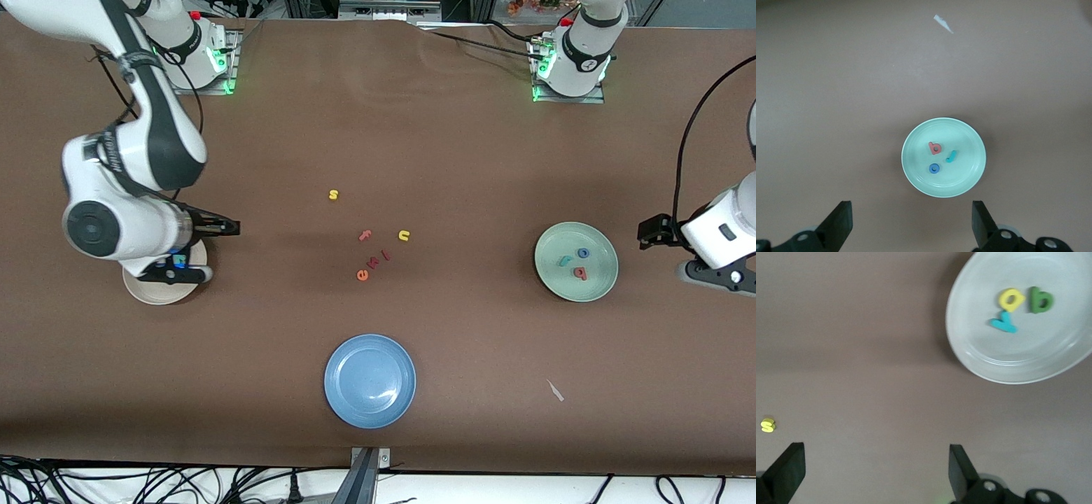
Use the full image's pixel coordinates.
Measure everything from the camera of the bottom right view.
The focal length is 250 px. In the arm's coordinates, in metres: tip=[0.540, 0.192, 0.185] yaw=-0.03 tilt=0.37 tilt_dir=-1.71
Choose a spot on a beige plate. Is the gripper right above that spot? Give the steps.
Beige plate: pixel (1066, 340)
Where the gripper would land: (891, 338)
Offset right in the image ≈ 0.228 m
Offset up in the image ≈ 0.004 m
Image right, in the arm's axes = (cos(yaw), sin(yaw)) = (cos(-0.03), sin(-0.03)) = (1.000, -0.030)
Image up, in the arm's axes = (-sin(yaw), cos(yaw)) = (0.030, 1.000)
Move = offset right * image right + offset up * image up = 0.228 * (1.000, -0.030) + 0.004 * (0.030, 1.000) = (0.228, -0.003) m
Target = tip + move = (0.540, 0.192) + (0.228, -0.003) = (0.768, 0.189) m
Length of the move = sqrt(0.228^2 + (-0.003)^2) = 0.228 m
Lined up (within 0.02 m)? 0.228 >= 0.02, so no
